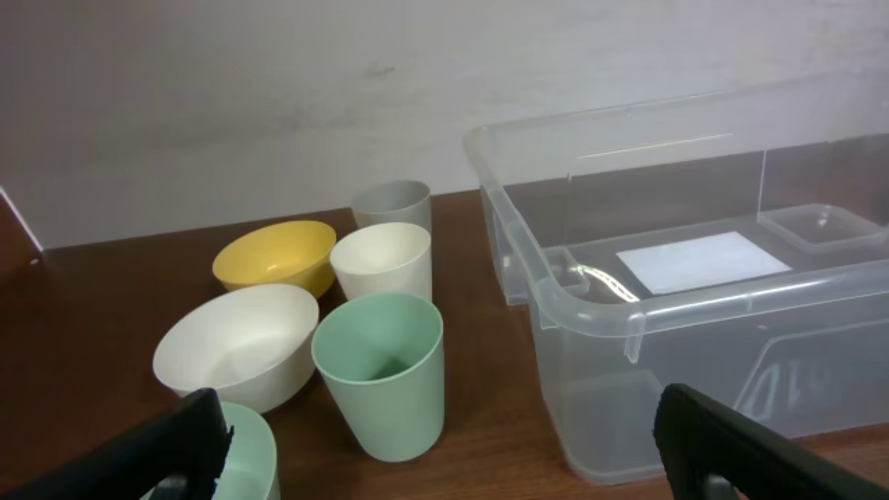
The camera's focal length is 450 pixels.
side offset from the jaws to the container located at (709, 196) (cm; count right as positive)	25.9
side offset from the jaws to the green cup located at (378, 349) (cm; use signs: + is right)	-4.4
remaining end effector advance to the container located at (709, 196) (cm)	35.2
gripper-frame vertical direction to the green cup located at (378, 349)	down
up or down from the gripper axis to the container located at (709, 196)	down
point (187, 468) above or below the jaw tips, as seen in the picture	below
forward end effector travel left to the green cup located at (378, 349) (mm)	167
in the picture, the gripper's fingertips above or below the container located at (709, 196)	below
